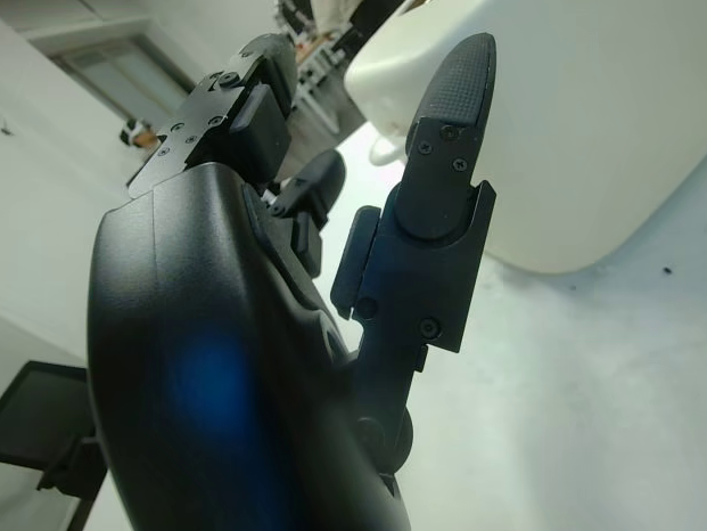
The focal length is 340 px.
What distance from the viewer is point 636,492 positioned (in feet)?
0.40

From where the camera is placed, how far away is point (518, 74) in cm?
12.3

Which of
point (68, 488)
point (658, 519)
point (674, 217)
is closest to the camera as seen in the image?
point (658, 519)

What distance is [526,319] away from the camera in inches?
7.44

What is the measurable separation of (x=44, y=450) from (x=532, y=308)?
1155mm

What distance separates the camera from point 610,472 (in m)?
0.13

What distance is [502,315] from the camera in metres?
0.20

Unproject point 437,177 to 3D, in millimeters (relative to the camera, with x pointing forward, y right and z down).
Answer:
(77, 19, -20)

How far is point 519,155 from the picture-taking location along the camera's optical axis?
13.9 centimetres

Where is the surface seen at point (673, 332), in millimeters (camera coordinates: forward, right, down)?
(142, 134, 28)

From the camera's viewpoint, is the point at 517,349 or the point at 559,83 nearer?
the point at 559,83

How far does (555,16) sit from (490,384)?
0.542 ft

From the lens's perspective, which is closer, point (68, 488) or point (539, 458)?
point (539, 458)

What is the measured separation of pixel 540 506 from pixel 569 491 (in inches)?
0.53

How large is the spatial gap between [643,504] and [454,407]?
84mm

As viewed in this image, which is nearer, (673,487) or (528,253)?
(673,487)

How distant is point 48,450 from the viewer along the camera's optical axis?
0.82 m

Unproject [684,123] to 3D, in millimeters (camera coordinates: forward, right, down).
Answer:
(149, 150, -64)

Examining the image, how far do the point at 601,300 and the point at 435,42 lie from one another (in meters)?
0.14

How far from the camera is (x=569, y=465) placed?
141 millimetres

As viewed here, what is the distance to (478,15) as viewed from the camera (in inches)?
4.48

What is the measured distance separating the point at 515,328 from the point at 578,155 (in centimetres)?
9.5

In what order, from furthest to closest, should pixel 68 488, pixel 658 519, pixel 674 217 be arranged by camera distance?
pixel 68 488
pixel 674 217
pixel 658 519
